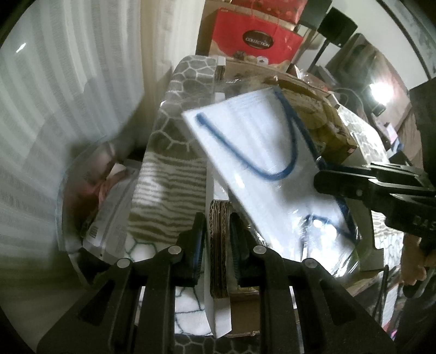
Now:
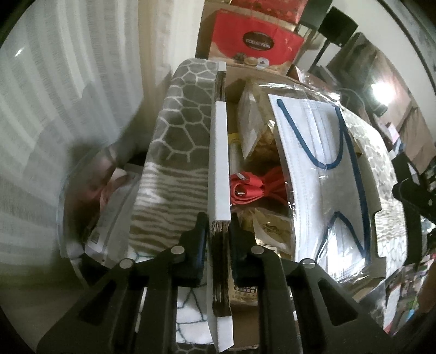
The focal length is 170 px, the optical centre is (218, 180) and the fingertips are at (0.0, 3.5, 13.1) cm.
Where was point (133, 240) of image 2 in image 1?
[132, 227]
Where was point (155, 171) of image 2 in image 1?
[155, 160]
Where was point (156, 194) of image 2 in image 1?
[156, 182]
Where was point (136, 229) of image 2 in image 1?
[135, 217]
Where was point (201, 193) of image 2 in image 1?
[200, 182]
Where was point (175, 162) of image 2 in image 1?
[175, 152]
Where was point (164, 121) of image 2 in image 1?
[165, 114]
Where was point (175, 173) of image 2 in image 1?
[174, 162]
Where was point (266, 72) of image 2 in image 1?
[265, 68]
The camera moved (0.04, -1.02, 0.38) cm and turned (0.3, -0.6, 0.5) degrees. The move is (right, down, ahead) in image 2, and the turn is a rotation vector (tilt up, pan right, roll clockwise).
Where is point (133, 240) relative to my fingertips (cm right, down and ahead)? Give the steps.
Match in image 1: (132, 227)
Lens distortion: too large to triangulate
Estimated depth ≈ 13.8 cm
Right of the camera ≈ -8.0 cm
Down from the camera ≈ 5.6 cm
Offset = (right, down, depth) − fingertips = (-8.0, 5.6, 13.8) − (0.0, 3.5, 13.1) = (-8.0, 2.1, 0.7) cm
Is that point where the fingertips would close? no
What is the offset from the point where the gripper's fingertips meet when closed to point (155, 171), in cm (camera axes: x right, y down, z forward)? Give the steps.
Match in image 1: (155, 160)
Lens distortion: small
With the camera's turn undone = (155, 160) rotated by (-0.3, 0.6, -0.5) degrees = (157, 162)
Parallax in y = 162 − 171 = -9 px, too small to triangulate
Estimated depth ≈ 16.6 cm
Right of the camera ≈ -6.5 cm
Down from the camera ≈ -0.9 cm
Offset = (right, down, depth) − fingertips = (-6.5, -0.9, 16.6) − (0.0, 3.5, 13.1) = (-6.5, -4.4, 3.5) cm
Is that point where the fingertips would close? no
